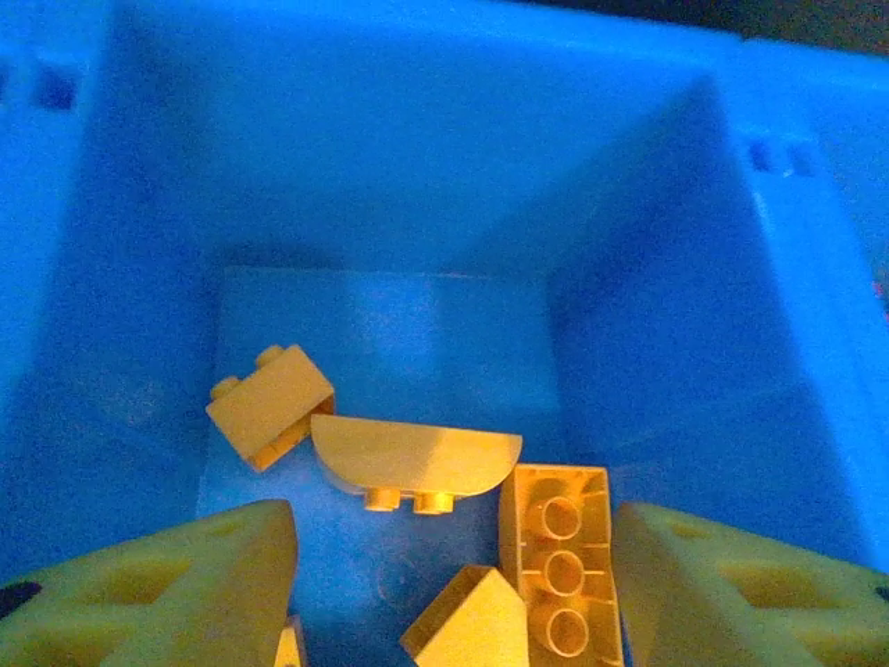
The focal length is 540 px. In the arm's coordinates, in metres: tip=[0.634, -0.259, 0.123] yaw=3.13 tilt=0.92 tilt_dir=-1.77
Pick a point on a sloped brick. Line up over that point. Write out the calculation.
Sloped brick: at (472, 619)
Where the gripper would land: (386, 552)
Gap right in the image ~ 0.020 m
Gap up in the image ~ -0.017 m
Image right, in the arm's axes = (cos(yaw), sin(yaw)) = (cos(3.13), sin(3.13)) = (-1.000, 0.012)
Image up, in the arm's axes = (-sin(yaw), cos(yaw)) = (-0.012, -1.000)
Move = gap right * image right + gap up * image up = 0.020 * (-1.000, 0.012) + (-0.017) * (-0.012, -1.000) = (-0.020, 0.017) m
Target = tip + move = (0.634, -0.259) + (-0.020, 0.017) = (0.614, -0.242) m
Length of the move = sqrt((-0.020)**2 + 0.017**2) = 0.026 m
Lined up to begin with (within 0.02 m)? 0.026 >= 0.02, so no
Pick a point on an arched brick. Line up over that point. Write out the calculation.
Arched brick: at (417, 459)
Where the gripper would land: (386, 552)
Gap right in the image ~ 0.004 m
Gap up in the image ~ 0.025 m
Image right, in the arm's axes = (cos(yaw), sin(yaw)) = (cos(3.13), sin(3.13)) = (-1.000, 0.012)
Image up, in the arm's axes = (-sin(yaw), cos(yaw)) = (-0.012, -1.000)
Move = gap right * image right + gap up * image up = 0.004 * (-1.000, 0.012) + 0.025 * (-0.012, -1.000) = (-0.004, -0.025) m
Target = tip + move = (0.634, -0.259) + (-0.004, -0.025) = (0.630, -0.284) m
Length of the move = sqrt((-0.004)**2 + (-0.025)**2) = 0.025 m
Lined up to begin with (within 0.02 m)? 0.025 >= 0.02, so no
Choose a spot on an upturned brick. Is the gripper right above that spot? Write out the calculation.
Upturned brick: at (560, 577)
Where the gripper would land: (386, 552)
Gap right in the image ~ 0.051 m
Gap up in the image ~ -0.006 m
Image right, in the arm's axes = (cos(yaw), sin(yaw)) = (cos(3.13), sin(3.13)) = (-1.000, 0.012)
Image up, in the arm's axes = (-sin(yaw), cos(yaw)) = (-0.012, -1.000)
Move = gap right * image right + gap up * image up = 0.051 * (-1.000, 0.012) + (-0.006) * (-0.012, -1.000) = (-0.051, 0.007) m
Target = tip + move = (0.634, -0.259) + (-0.051, 0.007) = (0.583, -0.252) m
Length of the move = sqrt((-0.051)**2 + 0.007**2) = 0.051 m
Lined up (within 0.02 m)? 0.051 >= 0.02, so no
